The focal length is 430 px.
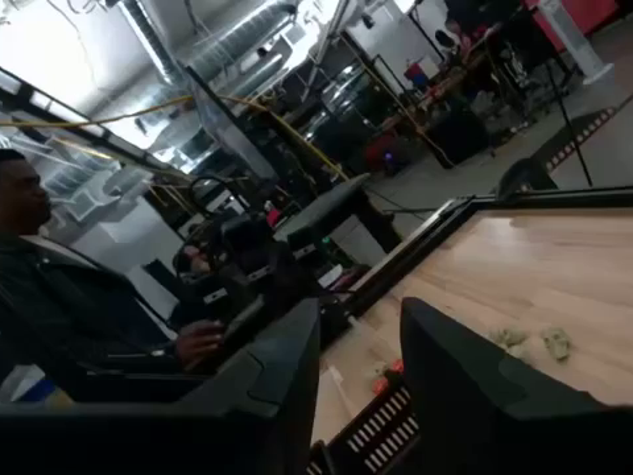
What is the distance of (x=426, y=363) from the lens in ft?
0.297

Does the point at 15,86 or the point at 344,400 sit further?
the point at 15,86

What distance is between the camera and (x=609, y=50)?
3562 mm

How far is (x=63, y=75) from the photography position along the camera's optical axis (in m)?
2.578

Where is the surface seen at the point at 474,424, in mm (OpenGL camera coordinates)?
(26, -31, -70)

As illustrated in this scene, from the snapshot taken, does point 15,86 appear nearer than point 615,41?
Yes

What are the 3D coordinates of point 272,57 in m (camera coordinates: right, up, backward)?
(-0.391, 1.597, -3.822)

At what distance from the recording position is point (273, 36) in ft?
12.488

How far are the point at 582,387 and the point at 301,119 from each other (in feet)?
13.388

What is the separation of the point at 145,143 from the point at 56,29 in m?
1.004

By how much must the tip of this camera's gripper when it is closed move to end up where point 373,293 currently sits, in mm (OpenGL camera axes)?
(93, -84, -679)

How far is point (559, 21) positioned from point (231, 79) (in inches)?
103.68

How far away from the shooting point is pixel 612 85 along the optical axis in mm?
2879

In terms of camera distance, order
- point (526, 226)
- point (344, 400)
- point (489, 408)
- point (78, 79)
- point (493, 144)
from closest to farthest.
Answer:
point (489, 408)
point (344, 400)
point (526, 226)
point (78, 79)
point (493, 144)

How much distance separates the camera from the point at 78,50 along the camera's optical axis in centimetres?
250.4

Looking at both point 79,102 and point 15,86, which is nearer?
point 15,86

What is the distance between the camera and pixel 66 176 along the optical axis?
3.560 meters

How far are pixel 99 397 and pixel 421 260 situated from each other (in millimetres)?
564

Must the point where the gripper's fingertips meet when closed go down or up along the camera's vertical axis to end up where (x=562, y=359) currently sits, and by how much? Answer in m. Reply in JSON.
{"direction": "down", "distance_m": 0.083}

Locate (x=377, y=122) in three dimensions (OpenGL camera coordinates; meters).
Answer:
(0.590, 1.106, -4.128)

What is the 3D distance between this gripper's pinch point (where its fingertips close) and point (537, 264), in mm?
468

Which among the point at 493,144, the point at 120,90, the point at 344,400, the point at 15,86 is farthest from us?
the point at 493,144

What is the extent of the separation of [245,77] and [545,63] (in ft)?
8.186

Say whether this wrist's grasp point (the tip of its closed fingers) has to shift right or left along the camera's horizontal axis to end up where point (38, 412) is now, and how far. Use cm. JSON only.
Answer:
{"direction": "left", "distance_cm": 3.6}

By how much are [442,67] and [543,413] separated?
4230 mm

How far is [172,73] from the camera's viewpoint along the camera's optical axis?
2892mm

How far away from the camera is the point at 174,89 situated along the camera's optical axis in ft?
10.023
